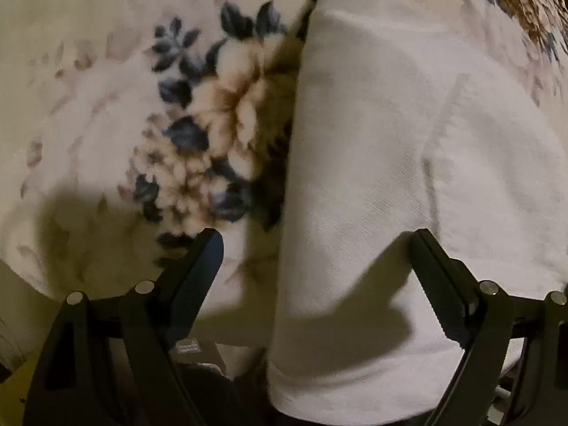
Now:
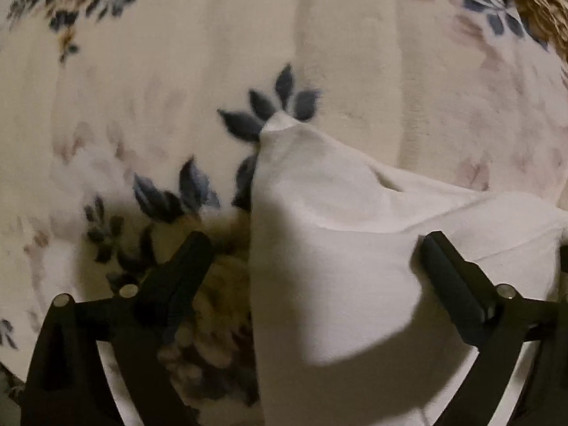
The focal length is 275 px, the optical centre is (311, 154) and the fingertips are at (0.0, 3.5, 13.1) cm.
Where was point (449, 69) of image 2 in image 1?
[439, 2]
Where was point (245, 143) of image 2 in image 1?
out of view
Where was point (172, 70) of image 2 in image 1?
out of view
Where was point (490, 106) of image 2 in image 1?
[465, 30]
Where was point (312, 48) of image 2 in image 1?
out of view
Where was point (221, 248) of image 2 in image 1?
[276, 68]
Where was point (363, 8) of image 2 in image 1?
out of view
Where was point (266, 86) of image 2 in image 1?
out of view
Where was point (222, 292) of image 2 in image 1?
[268, 105]
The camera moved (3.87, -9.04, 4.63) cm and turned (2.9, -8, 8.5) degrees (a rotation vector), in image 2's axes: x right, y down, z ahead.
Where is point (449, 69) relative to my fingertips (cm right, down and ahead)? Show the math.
Same point in image 1: (439, 2)
Lens distortion: too large to triangulate
Depth ≈ 13.4 cm
Right of the camera ≈ 7.7 cm
Down from the camera ≈ -4.7 cm
From the fingertips = (right, down, depth) − fingertips = (7.7, -4.7, 13.4) − (0.0, 3.5, 13.1) = (7.7, -8.2, 0.3) cm
Between the fingers? no
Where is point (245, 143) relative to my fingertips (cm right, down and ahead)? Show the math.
Same point in image 1: out of view, so can't triangulate
Depth ≈ 12.2 cm
Right of the camera = (x − centre x) × depth / focal length = (245 − 311) × 12.2 / 275 = -2.9 cm
Down from the camera = (y − centre y) × depth / focal length = (143 − 154) × 12.2 / 275 = -0.5 cm
From the fingertips = (right, down, depth) − fingertips = (-2.9, -0.5, 12.2) − (0.0, 3.5, 13.1) = (-2.9, -4.0, -0.9) cm
Between the fingers? no
